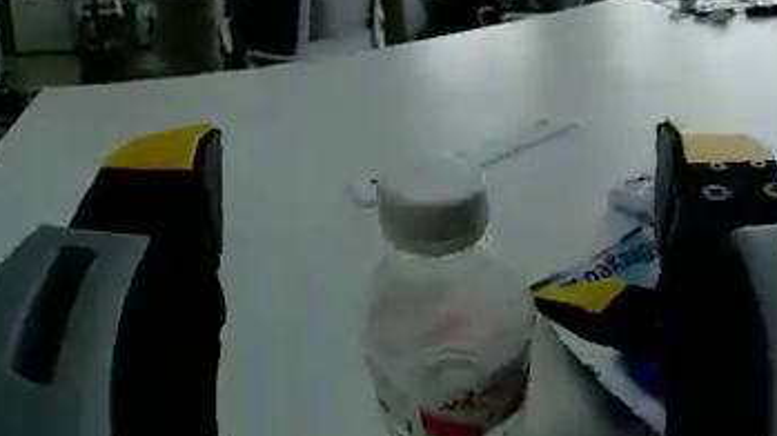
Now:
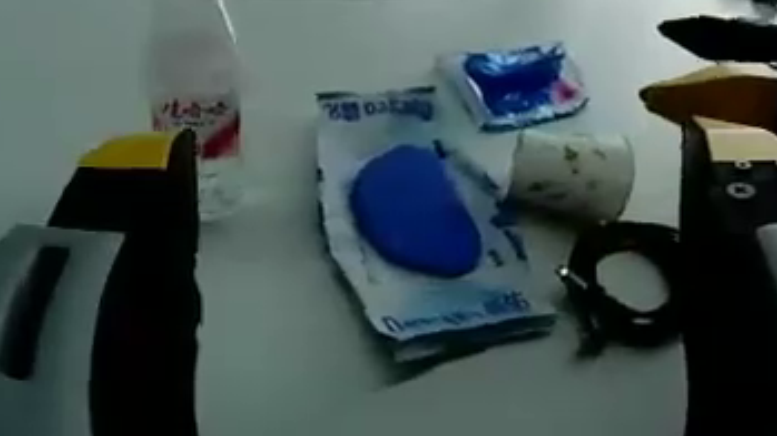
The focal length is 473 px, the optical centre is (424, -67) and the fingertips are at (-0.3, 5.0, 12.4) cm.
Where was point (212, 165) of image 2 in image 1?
[503, 427]
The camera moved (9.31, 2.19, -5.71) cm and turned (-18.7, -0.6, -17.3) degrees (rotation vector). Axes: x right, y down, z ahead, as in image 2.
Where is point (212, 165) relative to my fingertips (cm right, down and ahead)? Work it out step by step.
Same point in image 1: (503, 427)
Lens distortion: too large to triangulate
Depth ≈ 20.7 cm
Right of the camera ≈ -11.1 cm
Down from the camera ≈ 12.1 cm
From the fingertips = (right, down, depth) - fingertips = (-11.1, 12.1, 20.7) - (-0.3, 5.0, 12.4) = (-10.8, 7.1, 8.3) cm
Is that point where the fingertips would close? no
